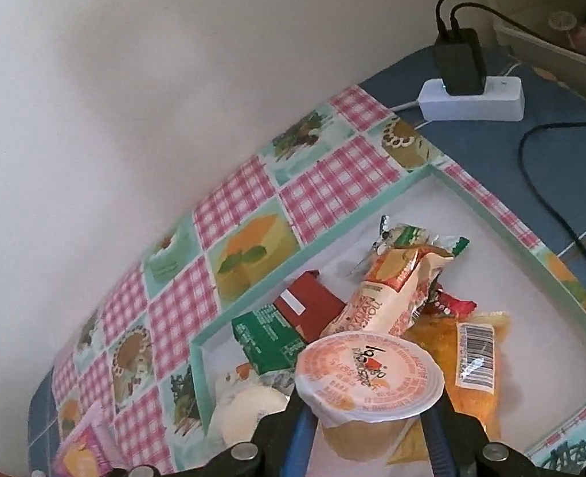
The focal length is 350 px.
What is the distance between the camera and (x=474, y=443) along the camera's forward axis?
0.214ft

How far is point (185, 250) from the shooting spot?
1.534 feet

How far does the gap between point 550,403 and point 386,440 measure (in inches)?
5.67

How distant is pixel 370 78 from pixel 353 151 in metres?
0.165

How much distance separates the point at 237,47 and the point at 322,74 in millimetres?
126

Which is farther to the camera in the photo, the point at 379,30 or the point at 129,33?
the point at 379,30

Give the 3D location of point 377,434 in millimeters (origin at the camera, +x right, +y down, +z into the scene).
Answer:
(23, 58, 91)

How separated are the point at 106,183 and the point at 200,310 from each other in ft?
0.841

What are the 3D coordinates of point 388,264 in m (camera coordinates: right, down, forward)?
(0.059, 0.016, 0.215)

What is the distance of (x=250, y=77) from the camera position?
44.6 centimetres

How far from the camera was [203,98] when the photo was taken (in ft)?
1.471

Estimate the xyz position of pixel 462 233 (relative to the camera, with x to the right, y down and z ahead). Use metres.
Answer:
(0.133, -0.007, 0.257)

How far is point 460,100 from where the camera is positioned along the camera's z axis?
0.316 meters

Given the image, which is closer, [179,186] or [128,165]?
[128,165]

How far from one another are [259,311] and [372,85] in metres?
0.348

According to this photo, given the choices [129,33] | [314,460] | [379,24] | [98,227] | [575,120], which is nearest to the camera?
[314,460]

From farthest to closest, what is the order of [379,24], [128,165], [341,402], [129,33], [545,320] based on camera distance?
1. [128,165]
2. [379,24]
3. [129,33]
4. [545,320]
5. [341,402]

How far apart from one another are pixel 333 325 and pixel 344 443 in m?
0.118

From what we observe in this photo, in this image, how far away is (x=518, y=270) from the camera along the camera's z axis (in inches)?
8.38

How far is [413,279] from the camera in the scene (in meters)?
0.200

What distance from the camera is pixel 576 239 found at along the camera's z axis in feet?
0.648

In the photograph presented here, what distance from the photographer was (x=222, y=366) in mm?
325

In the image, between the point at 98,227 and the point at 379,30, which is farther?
the point at 98,227
